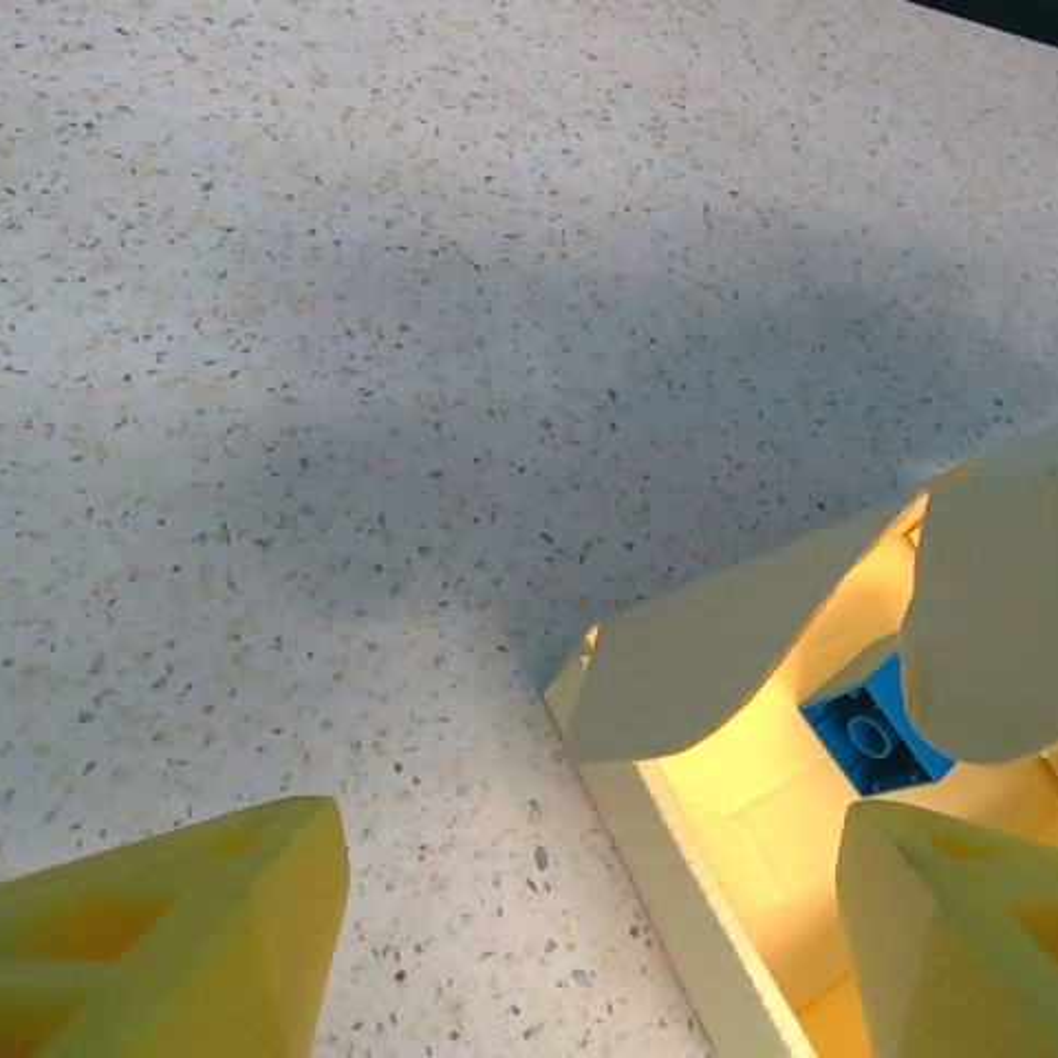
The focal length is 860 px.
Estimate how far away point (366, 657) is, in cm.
21.7
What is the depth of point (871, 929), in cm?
8.5
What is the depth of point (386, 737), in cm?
21.1
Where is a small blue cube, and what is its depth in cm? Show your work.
Pixel: (860, 726)
Opposite edges: (852, 688), (907, 786)
Size in pixels = √((907 - 852)² + (786 - 688)²) = 112 px
Physical size ≈ 3.0 cm
Distance = focal length × physical size / size in pixels = 860 × 3.0 / 112 = 23.0 cm
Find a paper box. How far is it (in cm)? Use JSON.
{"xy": [704, 794], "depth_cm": 23.1}
